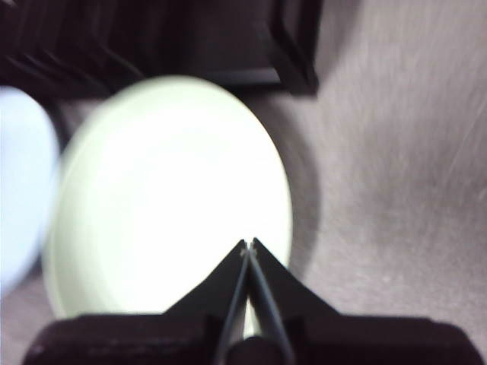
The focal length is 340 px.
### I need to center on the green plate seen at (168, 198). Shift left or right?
The green plate seen at (168, 198)? left.

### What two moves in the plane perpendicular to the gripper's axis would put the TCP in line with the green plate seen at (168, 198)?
It's 6.0 centimetres left and 3.2 centimetres down in the gripper's frame.

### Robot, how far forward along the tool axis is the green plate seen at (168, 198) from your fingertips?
Approx. 11.9 centimetres.

